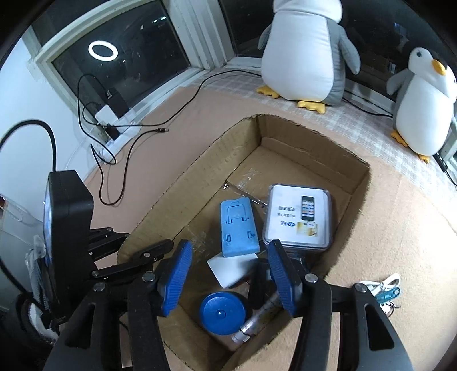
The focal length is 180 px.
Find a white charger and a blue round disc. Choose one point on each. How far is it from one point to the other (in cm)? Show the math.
White charger: at (231, 269), depth ≈ 16.5 cm
Blue round disc: at (222, 312), depth ≈ 15.2 cm
Difference across the image ≈ 4.6 cm
Depth difference = 16.5 − 15.2 = 1.3 cm
Total distance = √(difference across the image² + depth difference²) = √(4.6² + 1.3²) = 4.8 cm
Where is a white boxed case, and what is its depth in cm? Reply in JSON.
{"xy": [298, 218], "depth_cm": 16.4}
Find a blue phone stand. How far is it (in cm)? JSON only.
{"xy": [238, 228], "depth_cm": 18.6}
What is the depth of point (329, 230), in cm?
15.0
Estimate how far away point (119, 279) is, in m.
0.124
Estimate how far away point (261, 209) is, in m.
0.211
